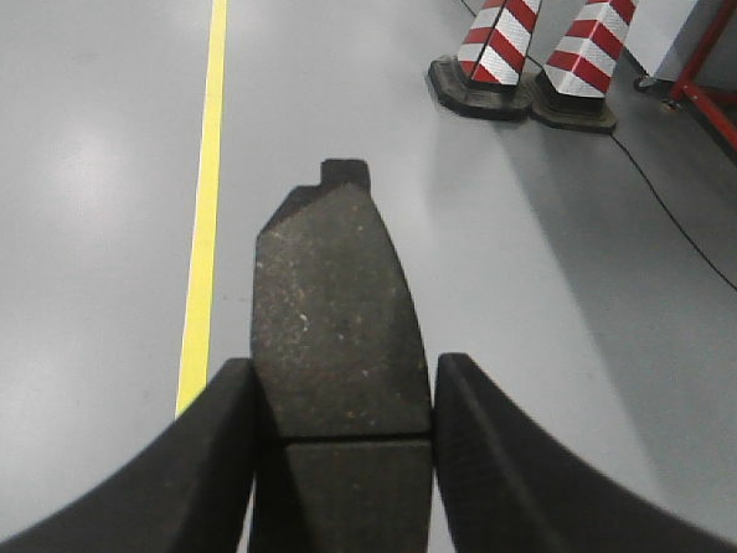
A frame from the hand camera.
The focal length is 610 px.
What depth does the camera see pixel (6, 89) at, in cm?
About 177.3 cm
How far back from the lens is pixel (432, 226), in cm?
About 176.4 cm
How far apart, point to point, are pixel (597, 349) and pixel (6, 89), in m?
About 1.824 m
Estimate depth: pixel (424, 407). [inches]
About 5.0 in
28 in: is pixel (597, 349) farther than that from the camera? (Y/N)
Y
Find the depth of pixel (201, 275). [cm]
About 144.6 cm
